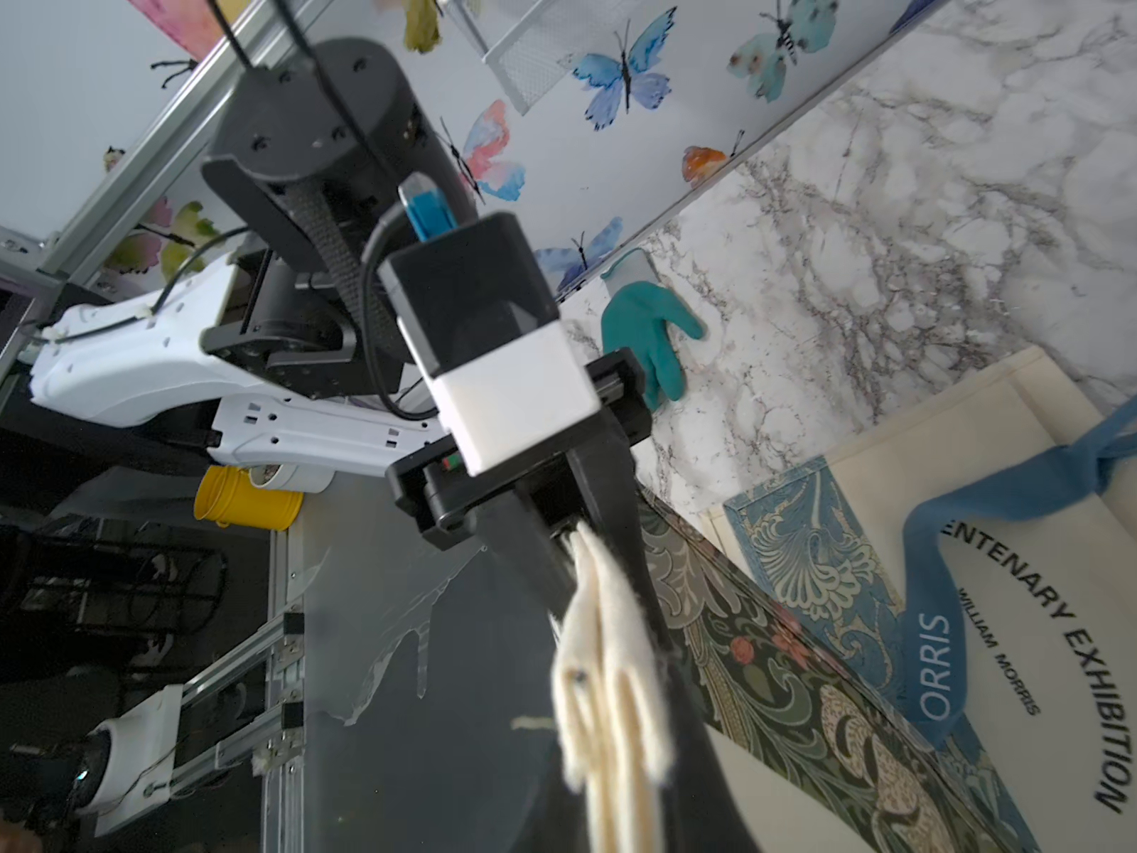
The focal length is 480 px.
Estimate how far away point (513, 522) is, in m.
0.152
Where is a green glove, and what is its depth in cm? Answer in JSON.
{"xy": [642, 306], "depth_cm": 59.1}
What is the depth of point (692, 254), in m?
0.604
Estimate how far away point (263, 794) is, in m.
0.650
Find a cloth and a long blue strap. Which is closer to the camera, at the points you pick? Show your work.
Cloth: pixel (605, 673), depth ≈ 8.0 cm
Long blue strap: pixel (1049, 481), depth ≈ 34.7 cm
Depths: 8.0 < 34.7
Closer to the camera: cloth
